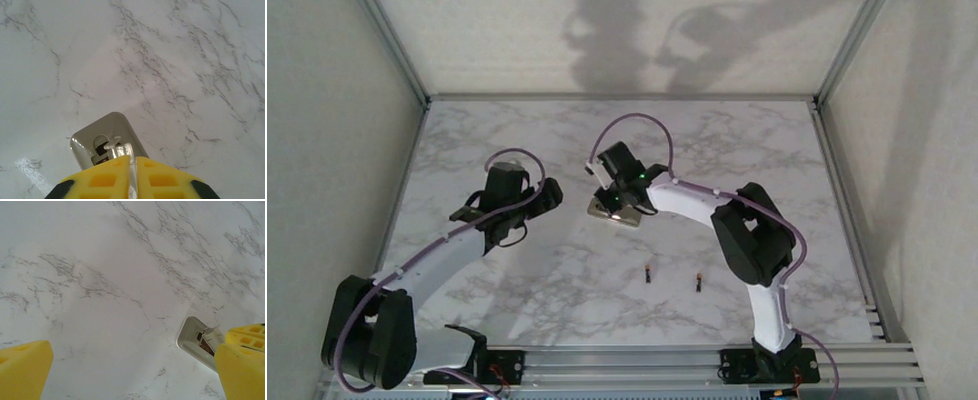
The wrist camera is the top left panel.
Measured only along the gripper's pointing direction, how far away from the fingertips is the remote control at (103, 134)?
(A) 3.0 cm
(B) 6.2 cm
A
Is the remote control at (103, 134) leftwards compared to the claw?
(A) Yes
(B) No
A
